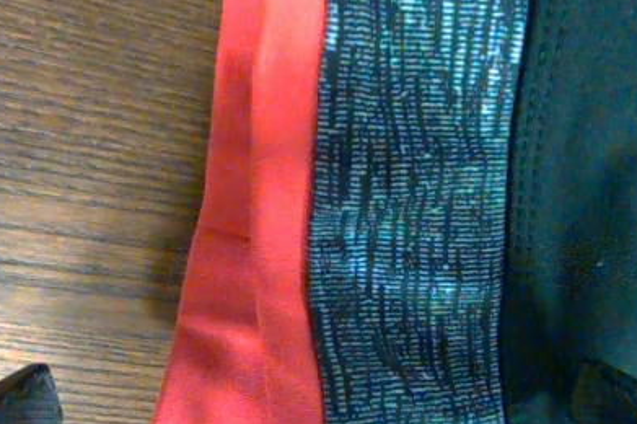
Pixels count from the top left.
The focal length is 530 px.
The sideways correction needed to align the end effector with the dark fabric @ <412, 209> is 0.8in to the right.
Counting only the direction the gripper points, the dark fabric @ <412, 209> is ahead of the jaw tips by 1.3in.
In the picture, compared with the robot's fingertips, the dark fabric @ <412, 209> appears higher.
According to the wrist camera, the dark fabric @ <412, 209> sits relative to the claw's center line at 0.8in up.
